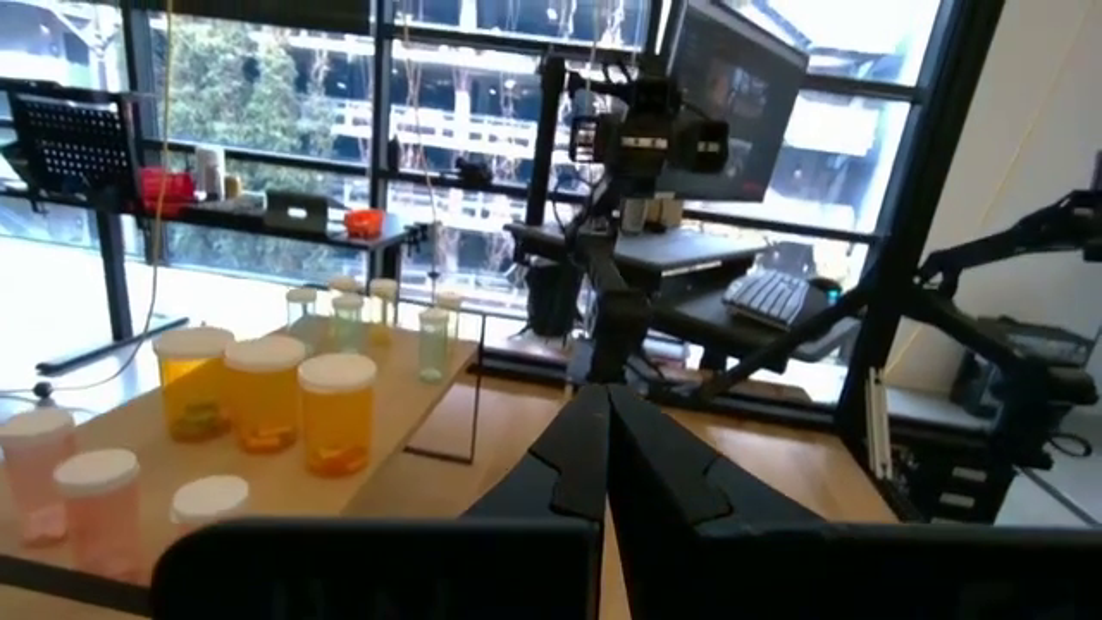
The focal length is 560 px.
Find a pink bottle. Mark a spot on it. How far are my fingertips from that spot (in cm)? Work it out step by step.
Where the fingertips would meet: pixel (607, 413), depth ≈ 11.0 cm
Pink bottle: pixel (37, 431), depth ≈ 25.2 cm
Forward = object depth - fingertip depth = 25.2 - 11.0 = 14.2 cm
Right of the fingertips ≈ -24.7 cm
Down from the fingertips ≈ 3.4 cm
Total distance = √(forward² + right² + down²) = √(14.2² + (-24.7)² + 3.4²) = 28.7 cm
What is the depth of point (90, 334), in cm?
269.4
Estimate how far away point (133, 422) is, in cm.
36.5
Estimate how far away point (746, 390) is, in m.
0.90
